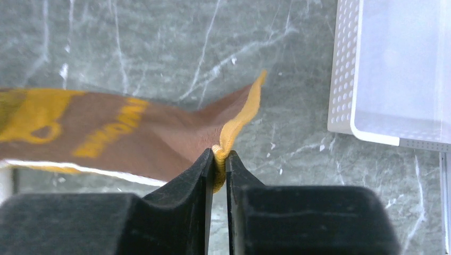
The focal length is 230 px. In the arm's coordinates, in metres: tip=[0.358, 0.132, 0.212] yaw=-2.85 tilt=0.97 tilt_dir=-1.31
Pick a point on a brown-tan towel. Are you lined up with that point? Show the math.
Brown-tan towel: pixel (72, 132)
Going straight down, the gripper lands at: (221, 152)
Error right in the image: about -0.197 m
Error up in the image: about 0.026 m
Image right, in the arm's axes = (cos(yaw), sin(yaw)) = (cos(-2.85), sin(-2.85)) = (-0.958, -0.287)
Image up, in the arm's axes = (-sin(yaw), cos(yaw)) = (0.287, -0.958)
Move = error right * image right + error up * image up = -0.197 * (-0.958, -0.287) + 0.026 * (0.287, -0.958) = (0.196, 0.032) m
Target = tip + move = (0.358, 0.132) + (0.196, 0.032) = (0.554, 0.164) m
Distance to move = sqrt(0.196^2 + 0.032^2) = 0.199 m
Lined up (within 0.02 m)? 0.199 >= 0.02, so no
